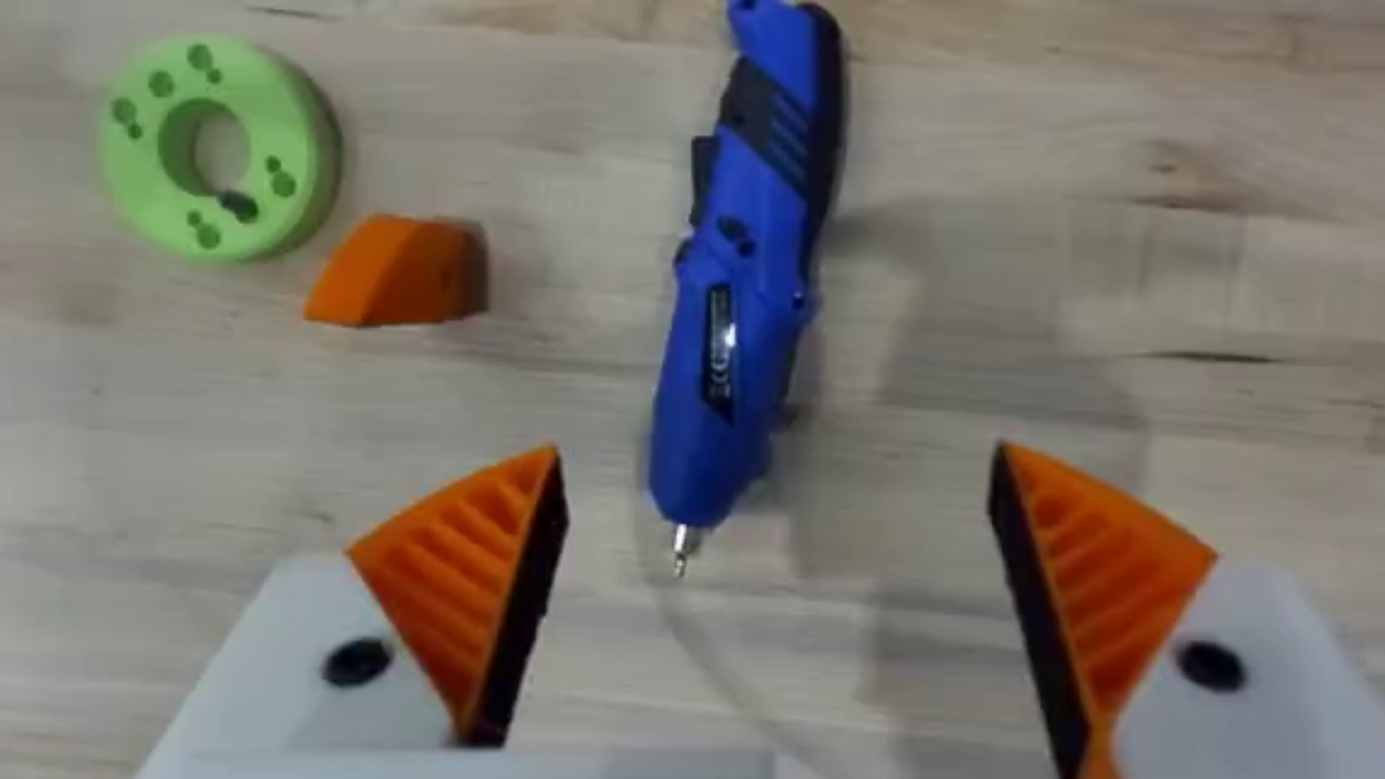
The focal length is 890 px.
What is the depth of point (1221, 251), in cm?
36.0
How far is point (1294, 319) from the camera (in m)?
0.362
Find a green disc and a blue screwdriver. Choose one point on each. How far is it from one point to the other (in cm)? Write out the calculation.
Green disc: at (197, 76), depth ≈ 34.8 cm
Blue screwdriver: at (767, 156), depth ≈ 32.6 cm
Offset in the image plane ≈ 22.7 cm
Depth offset = 34.8 − 32.6 = 2.2 cm
Distance = √(offset in the image plane² + depth offset²) = √(22.7² + 2.2²) = 22.8 cm
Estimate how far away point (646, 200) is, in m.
0.367
